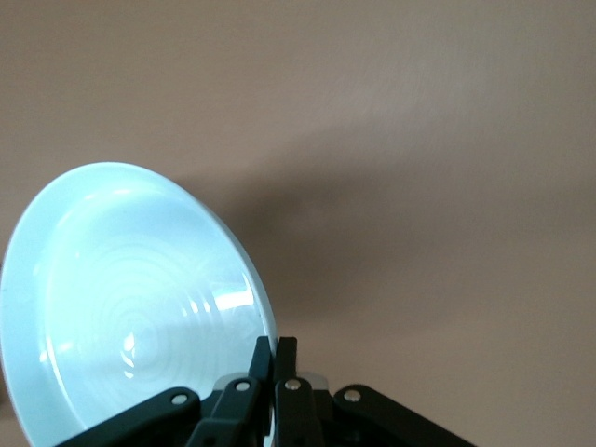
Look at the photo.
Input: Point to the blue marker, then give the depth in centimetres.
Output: not in frame
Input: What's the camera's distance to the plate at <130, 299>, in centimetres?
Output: 17.0 cm
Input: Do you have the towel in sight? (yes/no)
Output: no
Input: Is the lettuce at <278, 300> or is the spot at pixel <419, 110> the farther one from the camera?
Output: lettuce not visible
